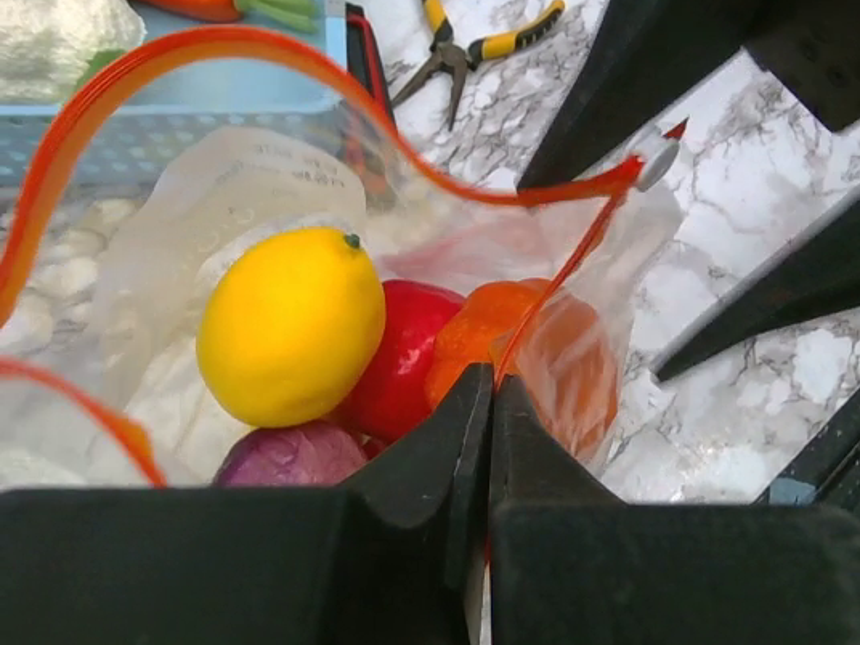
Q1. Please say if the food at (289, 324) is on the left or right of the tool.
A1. I'd say left.

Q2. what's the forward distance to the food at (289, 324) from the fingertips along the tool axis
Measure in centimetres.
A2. Roughly 5.2 centimetres ahead of the tips.

